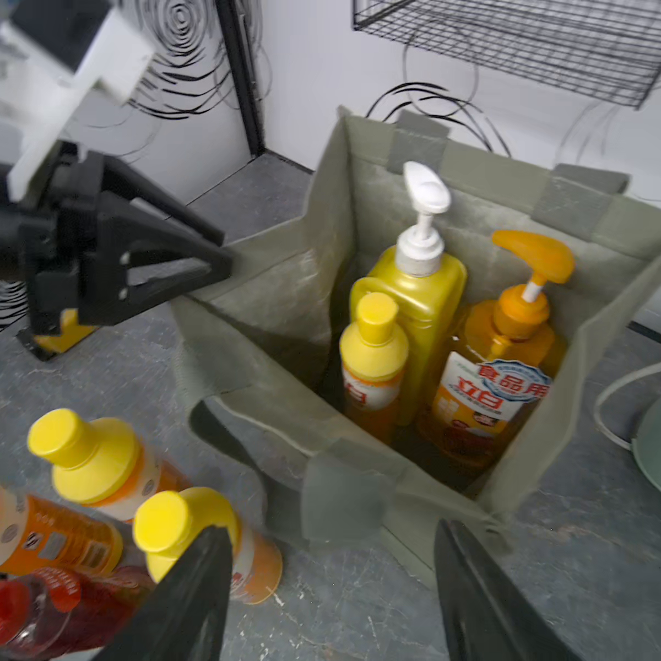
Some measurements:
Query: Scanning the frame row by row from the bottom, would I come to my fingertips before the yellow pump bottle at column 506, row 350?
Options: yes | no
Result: yes
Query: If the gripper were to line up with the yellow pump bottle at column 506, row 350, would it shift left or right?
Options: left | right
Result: right
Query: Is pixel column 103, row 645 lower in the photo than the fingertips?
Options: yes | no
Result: yes
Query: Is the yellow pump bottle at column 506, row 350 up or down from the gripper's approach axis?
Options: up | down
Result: down
